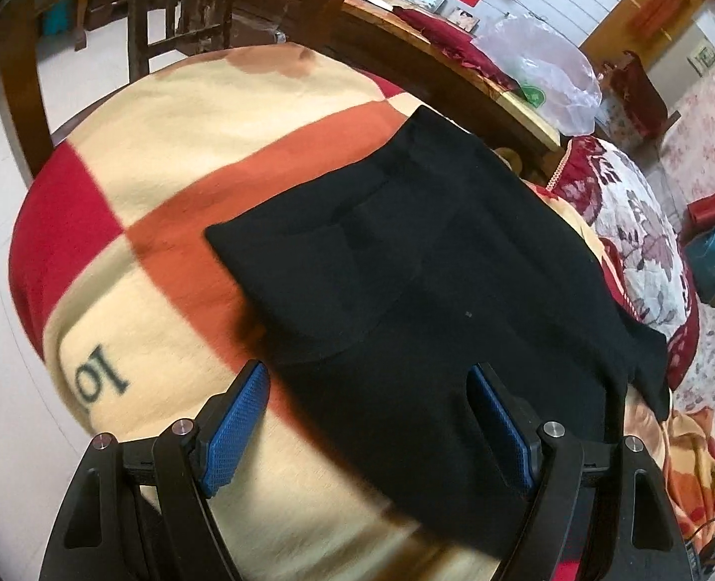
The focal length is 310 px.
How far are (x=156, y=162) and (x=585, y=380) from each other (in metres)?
0.284

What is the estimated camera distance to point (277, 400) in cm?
12.0

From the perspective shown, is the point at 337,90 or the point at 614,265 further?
the point at 614,265

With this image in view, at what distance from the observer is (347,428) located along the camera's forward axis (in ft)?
0.384

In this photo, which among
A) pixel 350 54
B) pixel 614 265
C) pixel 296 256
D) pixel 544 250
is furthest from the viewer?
pixel 350 54

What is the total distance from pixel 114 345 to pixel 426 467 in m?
0.142

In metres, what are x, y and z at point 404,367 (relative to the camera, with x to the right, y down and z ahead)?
(0.020, 0.033, 0.128)

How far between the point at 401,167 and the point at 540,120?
1.902ft

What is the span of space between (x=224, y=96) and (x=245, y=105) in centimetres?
1.7

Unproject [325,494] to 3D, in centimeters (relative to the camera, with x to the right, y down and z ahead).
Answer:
(-1.4, 8.4, 10.7)

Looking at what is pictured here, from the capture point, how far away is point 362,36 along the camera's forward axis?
56.3cm

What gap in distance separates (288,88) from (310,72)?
3.4cm

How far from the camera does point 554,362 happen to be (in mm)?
155

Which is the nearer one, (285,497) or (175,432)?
(175,432)

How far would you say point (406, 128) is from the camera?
223 mm

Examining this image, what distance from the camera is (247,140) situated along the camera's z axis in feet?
0.549

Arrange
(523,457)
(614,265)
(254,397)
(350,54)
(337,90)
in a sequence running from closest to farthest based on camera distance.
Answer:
(523,457)
(254,397)
(337,90)
(614,265)
(350,54)

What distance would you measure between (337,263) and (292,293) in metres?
0.030

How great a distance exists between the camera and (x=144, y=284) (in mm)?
117

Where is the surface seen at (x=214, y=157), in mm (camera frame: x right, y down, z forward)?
(-82, -76, 151)

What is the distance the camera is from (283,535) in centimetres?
9.2

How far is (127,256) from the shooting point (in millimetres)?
115

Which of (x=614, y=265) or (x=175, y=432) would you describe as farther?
(x=614, y=265)
